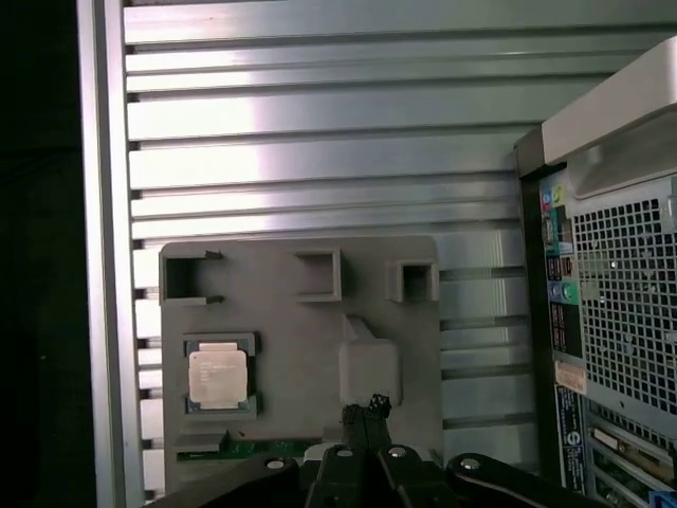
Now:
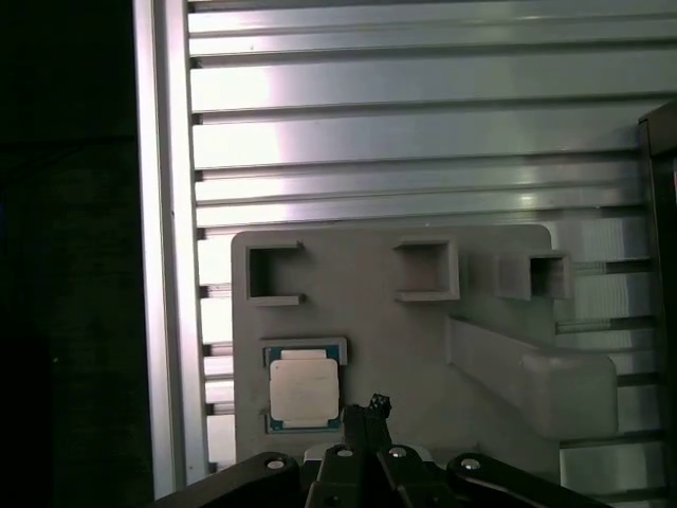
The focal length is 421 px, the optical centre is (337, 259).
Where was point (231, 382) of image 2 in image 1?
[160, 371]
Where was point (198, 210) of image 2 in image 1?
[134, 224]
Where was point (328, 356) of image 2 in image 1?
[238, 348]
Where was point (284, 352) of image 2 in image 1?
[201, 345]
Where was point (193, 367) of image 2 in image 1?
[128, 358]
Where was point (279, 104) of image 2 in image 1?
[204, 132]
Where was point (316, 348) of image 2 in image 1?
[229, 341]
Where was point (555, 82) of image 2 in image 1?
[444, 112]
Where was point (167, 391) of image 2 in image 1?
[107, 378]
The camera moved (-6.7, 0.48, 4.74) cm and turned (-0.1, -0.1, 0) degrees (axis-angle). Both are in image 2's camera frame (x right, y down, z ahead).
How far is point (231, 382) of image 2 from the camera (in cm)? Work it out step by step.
Match in image 1: (160, 371)
Lens distortion: small
Corrected for the turn = (160, 371) rotated by (0.1, 0.1, 0) degrees = (161, 370)
Shift in x = 161 - 231 = -70 px
Pixels from centre = 161 - 337 = -176 px
Depth = (focal length * move right - pixels from centre * move ahead) / shift = (421 * (-6.7) - (-176) * 4.74) / (-70) = (-2820.7 - (-834.24)) / (-70) = -1986.46 / (-70) = 28.4 cm
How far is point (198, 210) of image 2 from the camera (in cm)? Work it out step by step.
Match in image 1: (134, 224)
Lens distortion: small
Corrected for the turn = (134, 224) rotated by (0.1, 0.1, 0) degrees = (135, 223)
Shift in x = 135 - 198 = -63 px
Pixels from centre = 135 - 337 = -202 px
Depth = (focal length * move right - pixels from centre * move ahead) / shift = (421 * (-6.7) - (-202) * 4.74) / (-63) = (-2820.7 - (-957.48)) / (-63) = -1863.22 / (-63) = 29.6 cm
